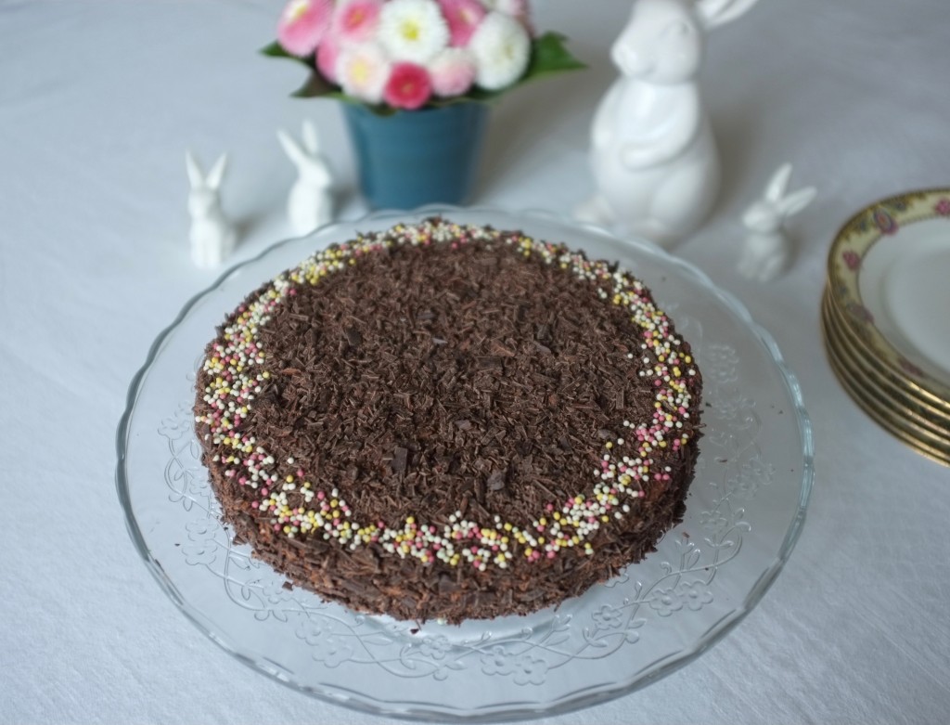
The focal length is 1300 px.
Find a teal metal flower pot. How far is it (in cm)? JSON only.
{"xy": [417, 154], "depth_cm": 77.7}
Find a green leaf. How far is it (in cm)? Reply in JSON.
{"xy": [551, 57], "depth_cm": 75.7}
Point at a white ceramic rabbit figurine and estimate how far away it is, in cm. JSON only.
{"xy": [208, 214], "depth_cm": 77.3}
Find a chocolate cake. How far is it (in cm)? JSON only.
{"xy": [449, 424], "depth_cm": 61.8}
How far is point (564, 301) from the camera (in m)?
0.669
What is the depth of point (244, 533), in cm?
60.3
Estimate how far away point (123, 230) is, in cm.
80.8
